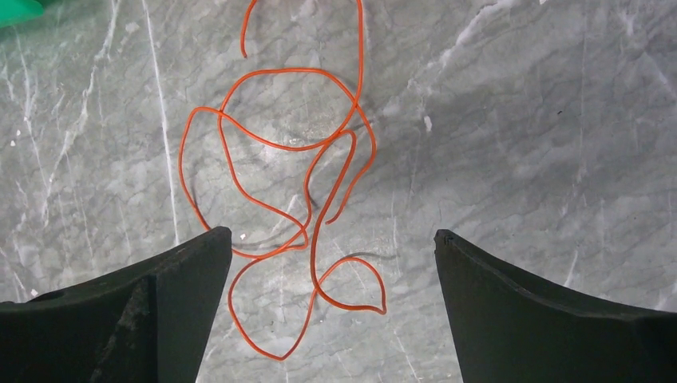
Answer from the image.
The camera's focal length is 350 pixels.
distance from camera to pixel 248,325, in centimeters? 23.5 centimeters.
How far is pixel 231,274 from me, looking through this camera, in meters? 0.227 meters.
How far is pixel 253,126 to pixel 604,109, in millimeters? 174 millimeters.
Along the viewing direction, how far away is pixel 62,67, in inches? 8.4 inches.
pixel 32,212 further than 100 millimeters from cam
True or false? True.
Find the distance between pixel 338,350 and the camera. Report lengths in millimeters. 224 millimeters.
